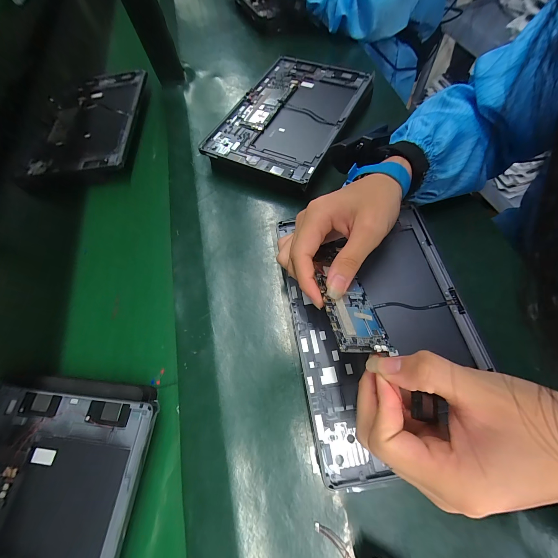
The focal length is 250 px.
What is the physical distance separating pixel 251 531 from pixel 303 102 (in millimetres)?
487

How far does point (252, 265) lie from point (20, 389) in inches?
9.86

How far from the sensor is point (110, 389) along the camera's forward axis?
22.6 cm

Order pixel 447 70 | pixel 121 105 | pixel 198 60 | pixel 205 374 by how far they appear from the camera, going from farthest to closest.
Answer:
pixel 447 70 → pixel 198 60 → pixel 121 105 → pixel 205 374

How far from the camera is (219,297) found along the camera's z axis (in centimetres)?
27.8

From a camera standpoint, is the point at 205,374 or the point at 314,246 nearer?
the point at 314,246

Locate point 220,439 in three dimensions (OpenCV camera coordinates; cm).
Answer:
(-5.1, 14.0, 21.5)

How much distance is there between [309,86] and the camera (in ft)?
1.258

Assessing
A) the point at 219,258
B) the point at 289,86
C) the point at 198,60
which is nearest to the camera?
the point at 219,258

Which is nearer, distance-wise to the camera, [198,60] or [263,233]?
[263,233]

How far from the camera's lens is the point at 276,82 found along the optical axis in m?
0.382

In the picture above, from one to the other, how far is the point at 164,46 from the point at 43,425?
53.2cm

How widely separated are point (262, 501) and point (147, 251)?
0.287m

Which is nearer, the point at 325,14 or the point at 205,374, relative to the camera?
the point at 205,374

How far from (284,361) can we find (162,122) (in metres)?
0.427

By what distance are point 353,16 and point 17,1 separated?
0.681 m

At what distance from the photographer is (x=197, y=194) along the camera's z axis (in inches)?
13.49

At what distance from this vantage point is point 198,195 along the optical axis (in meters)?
0.342

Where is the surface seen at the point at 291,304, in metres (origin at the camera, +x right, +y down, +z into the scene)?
(0.012, 0.026, 0.253)

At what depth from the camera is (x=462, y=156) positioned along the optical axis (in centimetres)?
26.3

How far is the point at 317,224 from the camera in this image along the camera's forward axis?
20.5cm

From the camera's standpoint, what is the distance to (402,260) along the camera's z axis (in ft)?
0.904

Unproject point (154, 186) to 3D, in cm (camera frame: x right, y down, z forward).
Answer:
(-18.1, -13.4, 36.0)
